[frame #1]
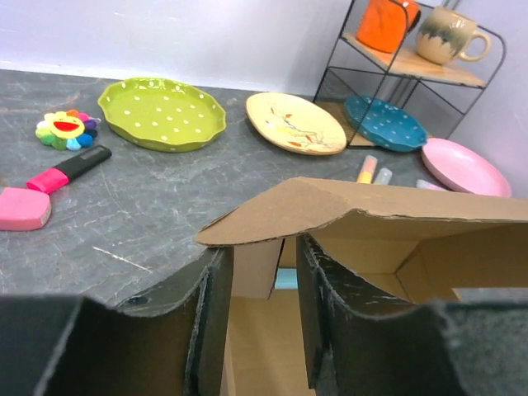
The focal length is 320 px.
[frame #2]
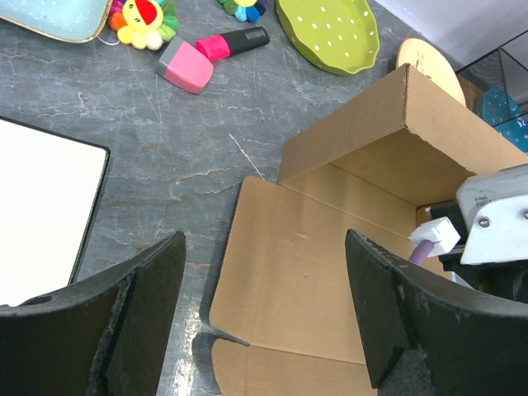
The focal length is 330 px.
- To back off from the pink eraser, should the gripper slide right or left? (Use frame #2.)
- right
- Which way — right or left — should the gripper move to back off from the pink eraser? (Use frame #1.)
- right
